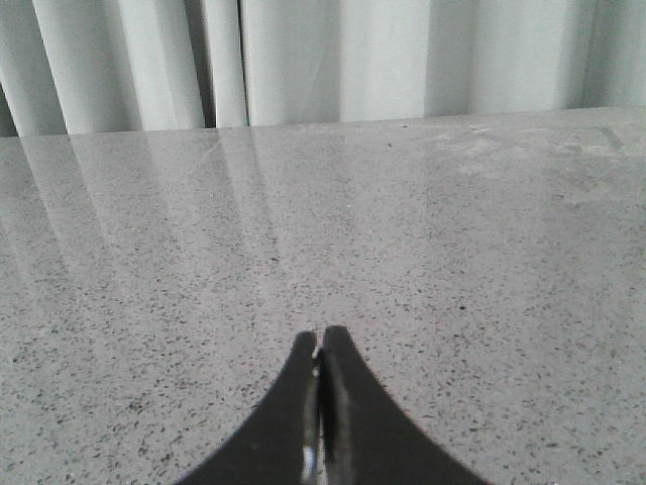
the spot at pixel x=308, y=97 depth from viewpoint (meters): 0.65
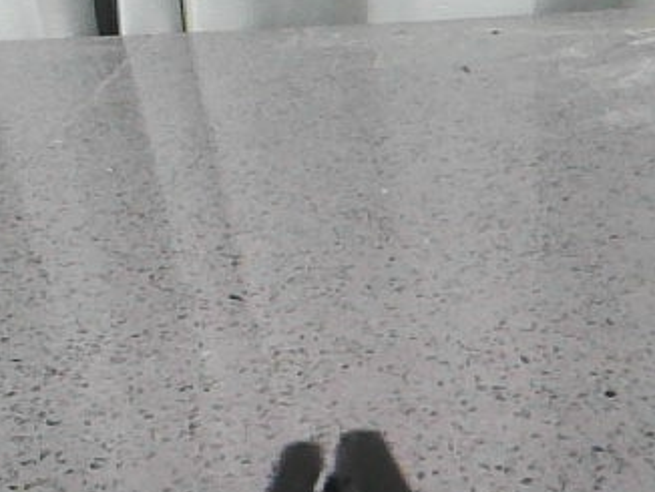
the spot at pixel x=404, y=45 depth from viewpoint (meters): 0.59
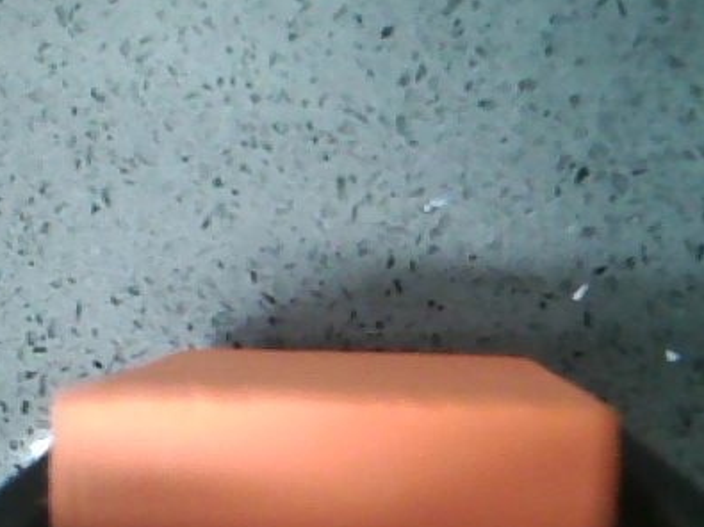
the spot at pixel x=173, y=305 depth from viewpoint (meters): 0.16
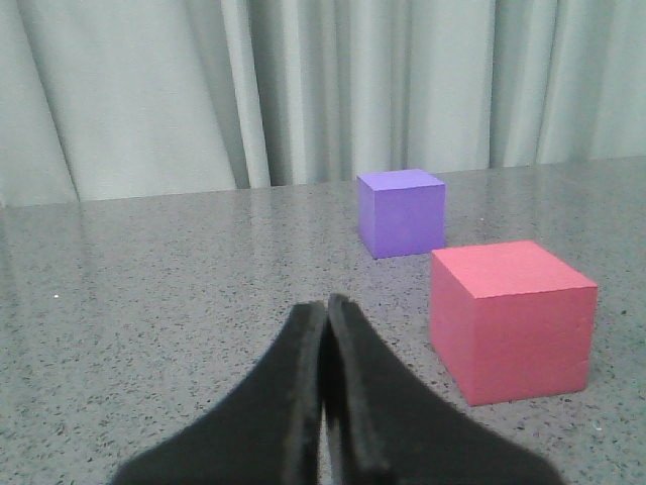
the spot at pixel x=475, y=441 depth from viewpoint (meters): 0.06
